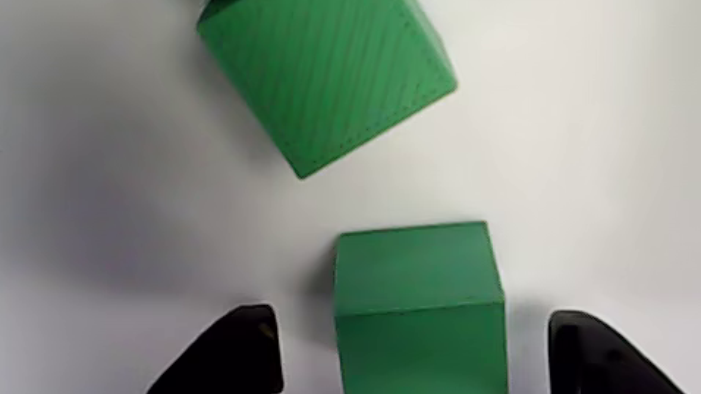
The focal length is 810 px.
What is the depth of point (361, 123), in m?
0.089
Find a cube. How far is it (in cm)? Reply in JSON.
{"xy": [418, 292], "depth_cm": 10.1}
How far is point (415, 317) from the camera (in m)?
0.098
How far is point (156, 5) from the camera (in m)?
0.098
